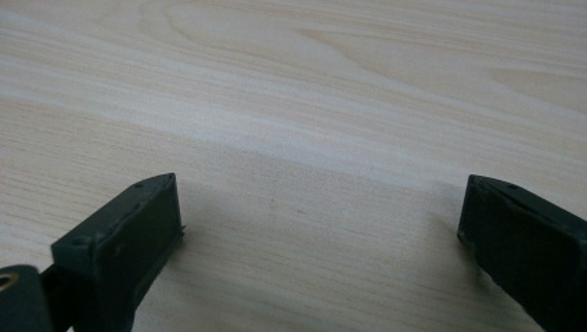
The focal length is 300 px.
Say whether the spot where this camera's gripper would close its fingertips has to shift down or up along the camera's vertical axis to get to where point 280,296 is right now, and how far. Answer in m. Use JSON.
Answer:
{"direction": "down", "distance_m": 0.042}

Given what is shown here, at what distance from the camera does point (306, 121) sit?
14.2 centimetres

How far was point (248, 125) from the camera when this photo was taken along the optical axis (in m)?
0.142

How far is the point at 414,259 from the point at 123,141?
0.444ft

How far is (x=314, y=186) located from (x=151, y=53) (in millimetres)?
115

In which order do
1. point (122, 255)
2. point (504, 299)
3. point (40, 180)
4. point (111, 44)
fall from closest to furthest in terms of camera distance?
point (122, 255) < point (504, 299) < point (40, 180) < point (111, 44)

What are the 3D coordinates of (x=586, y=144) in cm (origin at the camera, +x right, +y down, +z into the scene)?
(13.3, -1.0, 13.6)

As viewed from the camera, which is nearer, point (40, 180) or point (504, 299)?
point (504, 299)

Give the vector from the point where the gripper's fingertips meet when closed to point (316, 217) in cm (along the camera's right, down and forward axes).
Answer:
(0.1, 1.5, 1.0)

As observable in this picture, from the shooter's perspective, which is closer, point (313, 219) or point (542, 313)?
point (542, 313)

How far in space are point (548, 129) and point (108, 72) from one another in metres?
0.219

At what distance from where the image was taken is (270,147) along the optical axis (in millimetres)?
136

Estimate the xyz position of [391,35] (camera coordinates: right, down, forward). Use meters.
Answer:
(0.055, -0.073, 0.167)

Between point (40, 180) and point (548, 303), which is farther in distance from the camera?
point (40, 180)

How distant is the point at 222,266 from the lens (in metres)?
0.115

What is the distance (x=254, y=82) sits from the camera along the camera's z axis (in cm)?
15.2

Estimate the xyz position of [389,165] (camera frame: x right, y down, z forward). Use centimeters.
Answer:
(4.2, 0.0, 13.2)

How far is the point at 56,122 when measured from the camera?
143 millimetres

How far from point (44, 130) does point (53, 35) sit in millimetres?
65

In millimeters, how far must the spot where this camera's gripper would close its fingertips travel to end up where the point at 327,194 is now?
16

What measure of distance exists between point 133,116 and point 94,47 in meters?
0.056

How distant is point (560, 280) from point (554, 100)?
124mm

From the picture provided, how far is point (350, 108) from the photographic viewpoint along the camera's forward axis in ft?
0.476

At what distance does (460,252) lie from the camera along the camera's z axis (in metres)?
0.116

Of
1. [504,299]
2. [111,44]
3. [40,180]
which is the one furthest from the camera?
[111,44]

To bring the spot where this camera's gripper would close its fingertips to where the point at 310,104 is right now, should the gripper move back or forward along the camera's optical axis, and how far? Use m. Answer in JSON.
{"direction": "forward", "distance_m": 0.034}

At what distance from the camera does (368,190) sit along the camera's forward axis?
127 mm
